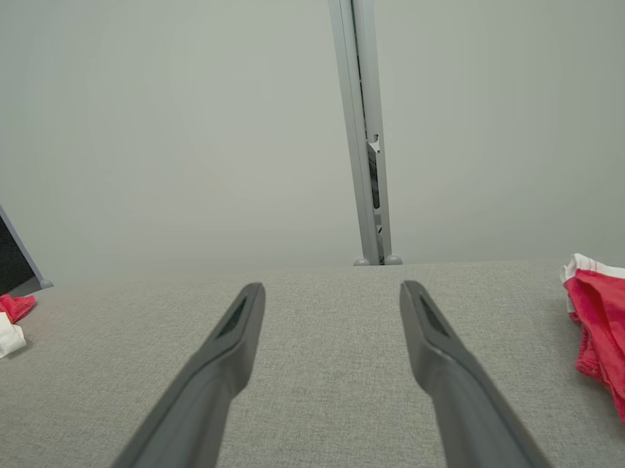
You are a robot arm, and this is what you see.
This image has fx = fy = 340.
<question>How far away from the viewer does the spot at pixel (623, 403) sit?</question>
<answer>173 mm.</answer>
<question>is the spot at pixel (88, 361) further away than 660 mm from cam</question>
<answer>No.</answer>
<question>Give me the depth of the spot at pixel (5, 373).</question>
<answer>357 mm.</answer>
